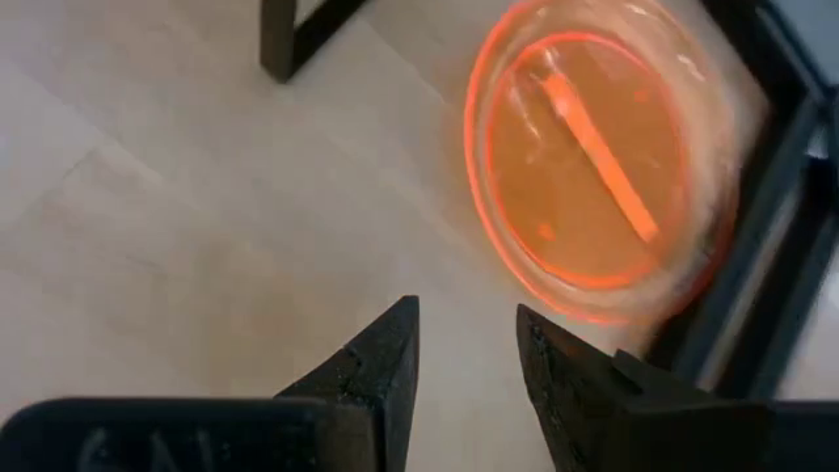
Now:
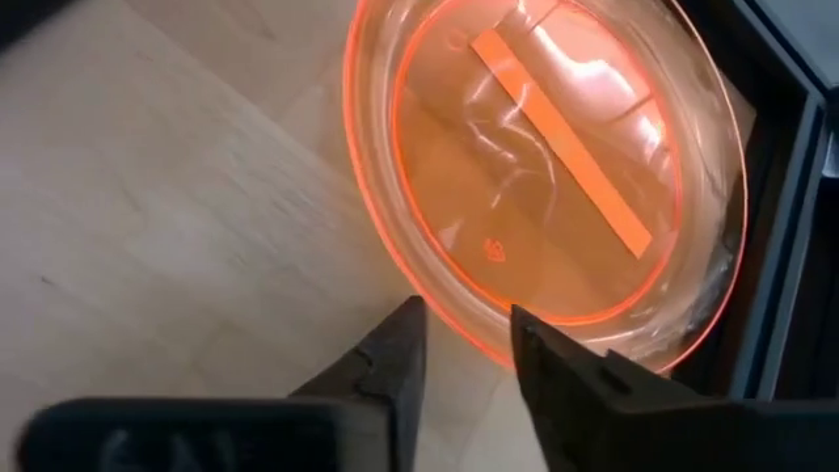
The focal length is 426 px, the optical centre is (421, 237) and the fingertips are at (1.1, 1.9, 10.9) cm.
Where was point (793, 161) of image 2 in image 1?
[782, 150]
